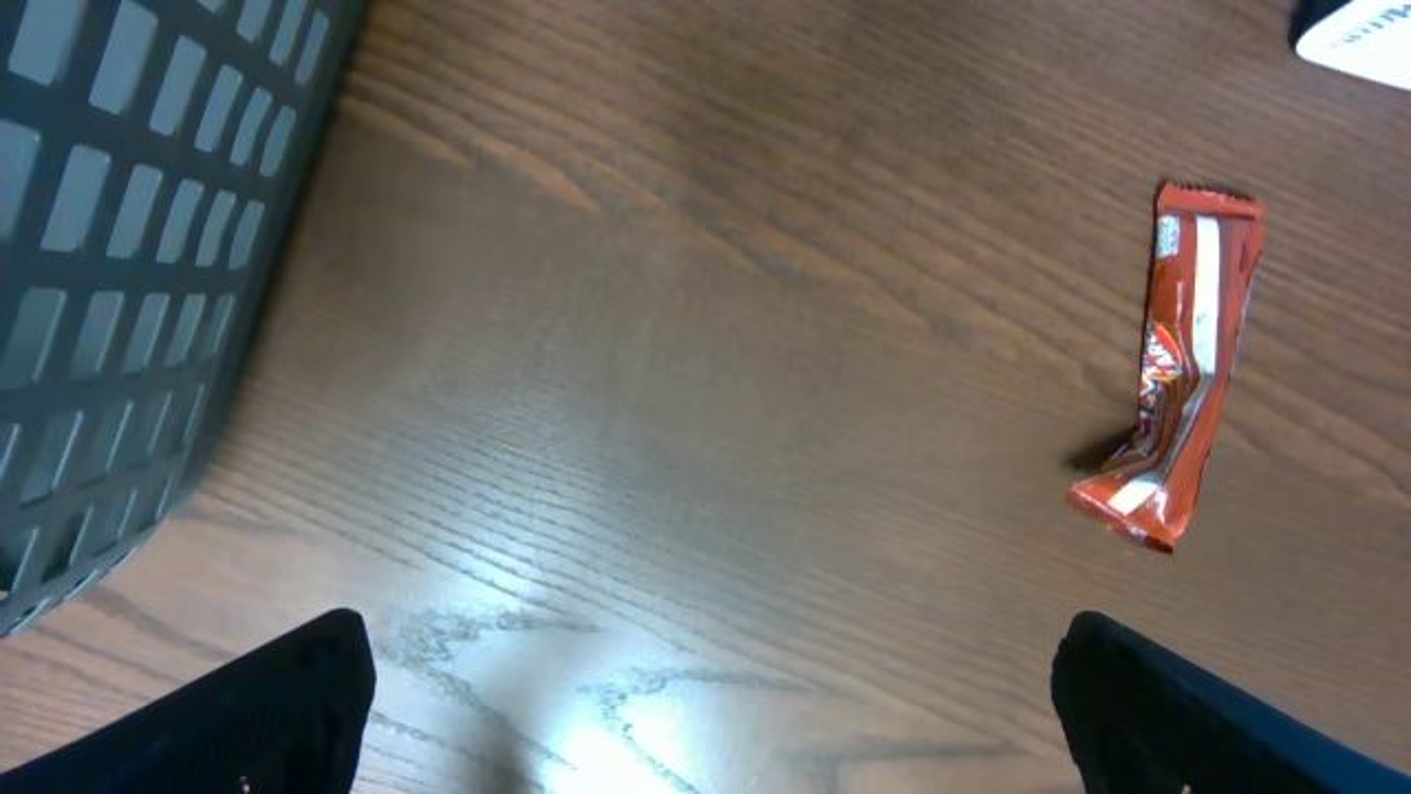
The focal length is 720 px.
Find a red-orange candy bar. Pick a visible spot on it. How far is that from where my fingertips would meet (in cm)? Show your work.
Where the fingertips would meet: at (703, 652), depth ~ 9.5 cm
Red-orange candy bar: at (1143, 488), depth ~ 31.7 cm
Ahead = object depth - fingertip depth = 31.7 - 9.5 = 22.2 cm
Right of the fingertips ~ 19.4 cm
Down from the fingertips ~ 0.6 cm
Straight-line distance = sqrt(ahead**2 + right**2 + down**2) = sqrt(22.2**2 + 19.4**2 + 0.6**2) = 29.5 cm
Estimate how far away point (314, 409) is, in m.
0.321
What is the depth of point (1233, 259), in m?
0.337
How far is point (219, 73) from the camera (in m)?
0.207
